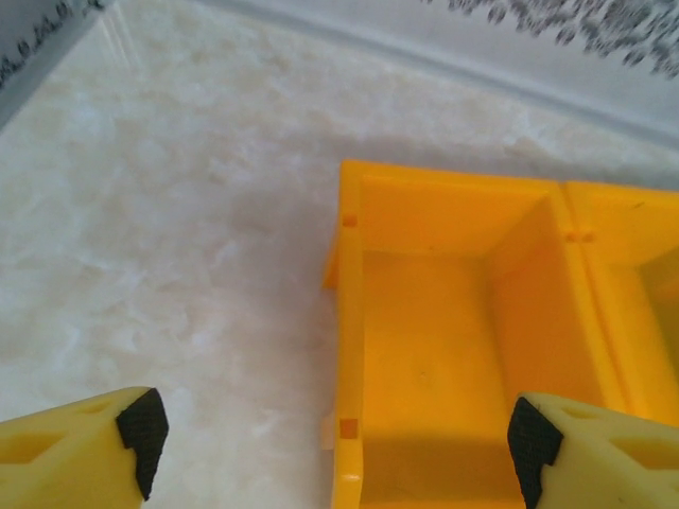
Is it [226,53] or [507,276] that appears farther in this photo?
[226,53]

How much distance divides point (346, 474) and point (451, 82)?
0.330m

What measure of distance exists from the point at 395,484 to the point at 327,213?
0.168 m

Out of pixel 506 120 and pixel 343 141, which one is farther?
pixel 506 120

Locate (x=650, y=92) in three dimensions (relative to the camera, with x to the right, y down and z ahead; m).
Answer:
(0.276, -0.143, 0.358)

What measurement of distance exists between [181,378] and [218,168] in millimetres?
143

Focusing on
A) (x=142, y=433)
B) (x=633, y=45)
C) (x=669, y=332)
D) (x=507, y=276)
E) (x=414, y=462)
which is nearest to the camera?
(x=142, y=433)

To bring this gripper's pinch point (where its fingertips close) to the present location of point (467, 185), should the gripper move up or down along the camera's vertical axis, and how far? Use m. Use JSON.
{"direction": "up", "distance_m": 0.071}

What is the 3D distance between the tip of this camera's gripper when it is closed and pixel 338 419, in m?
0.067

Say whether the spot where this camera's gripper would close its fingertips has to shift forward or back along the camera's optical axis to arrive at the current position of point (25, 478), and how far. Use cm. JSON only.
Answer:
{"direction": "back", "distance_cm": 3.7}

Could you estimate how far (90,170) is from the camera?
276 millimetres

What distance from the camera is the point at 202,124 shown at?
12.03 inches

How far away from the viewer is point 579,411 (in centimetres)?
7.9

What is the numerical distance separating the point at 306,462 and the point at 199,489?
5.4 centimetres

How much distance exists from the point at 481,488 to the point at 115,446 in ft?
0.692

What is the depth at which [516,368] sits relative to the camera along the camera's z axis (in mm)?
240

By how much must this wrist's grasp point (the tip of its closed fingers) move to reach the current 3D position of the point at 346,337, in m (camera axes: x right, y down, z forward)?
(0.005, -0.002, 0.075)

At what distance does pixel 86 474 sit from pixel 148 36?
1.192 ft

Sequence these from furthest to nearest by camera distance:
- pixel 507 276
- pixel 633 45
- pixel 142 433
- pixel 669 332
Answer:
pixel 633 45 → pixel 669 332 → pixel 507 276 → pixel 142 433

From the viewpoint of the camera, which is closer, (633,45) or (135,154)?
(135,154)

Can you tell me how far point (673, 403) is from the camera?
10.13 inches

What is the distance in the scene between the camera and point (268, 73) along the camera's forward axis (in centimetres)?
33.7

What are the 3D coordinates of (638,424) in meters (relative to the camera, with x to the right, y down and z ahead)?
(0.054, 0.030, 0.073)

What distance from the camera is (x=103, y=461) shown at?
2.81 inches

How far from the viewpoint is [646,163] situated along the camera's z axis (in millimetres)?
353

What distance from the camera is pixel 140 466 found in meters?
0.084

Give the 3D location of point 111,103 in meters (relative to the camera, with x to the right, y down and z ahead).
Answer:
(-0.161, -0.113, 0.302)
